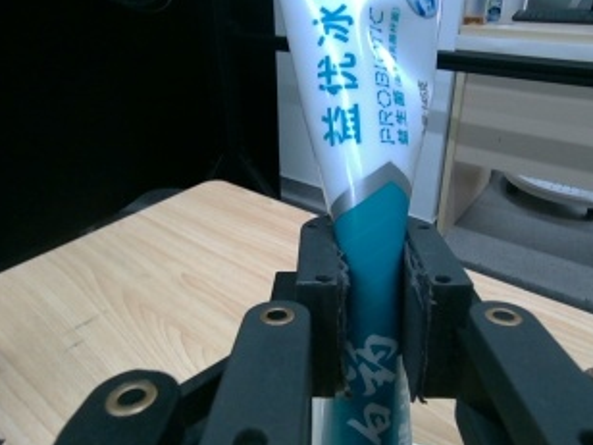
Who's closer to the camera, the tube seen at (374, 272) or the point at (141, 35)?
tube seen at (374, 272)
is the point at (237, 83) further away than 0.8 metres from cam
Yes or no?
yes
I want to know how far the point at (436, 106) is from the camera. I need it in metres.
1.387
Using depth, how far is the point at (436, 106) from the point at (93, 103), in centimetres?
107.2
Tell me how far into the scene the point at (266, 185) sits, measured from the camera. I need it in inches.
64.8
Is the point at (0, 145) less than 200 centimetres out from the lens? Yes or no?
yes
